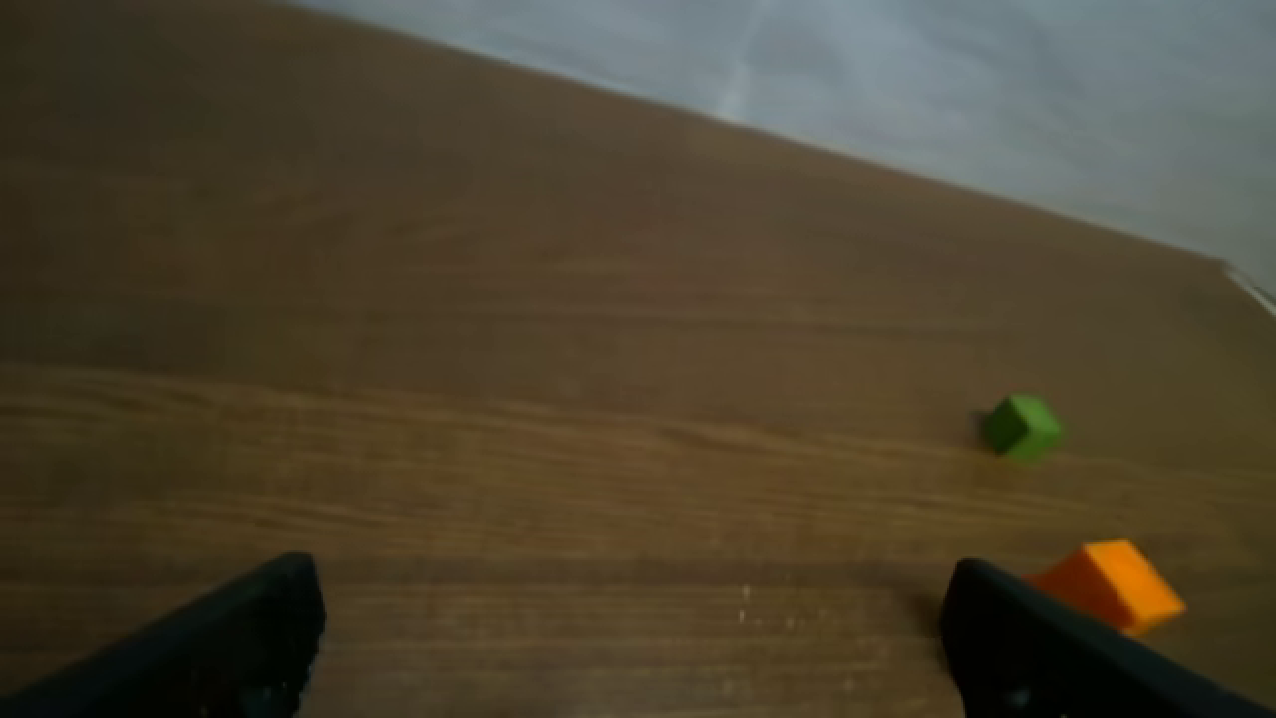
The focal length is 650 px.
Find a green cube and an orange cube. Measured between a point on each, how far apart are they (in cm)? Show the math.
Green cube: at (1021, 425), depth ≈ 36.7 cm
Orange cube: at (1105, 581), depth ≈ 21.9 cm
Difference across the image ≈ 7.3 cm
Depth difference = 36.7 - 21.9 = 14.8 cm
Distance = √(difference across the image² + depth difference²) = √(7.3² + 14.8²) = 16.5 cm
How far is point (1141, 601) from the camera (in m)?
0.21
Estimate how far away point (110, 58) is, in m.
0.37
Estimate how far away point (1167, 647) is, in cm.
30.2
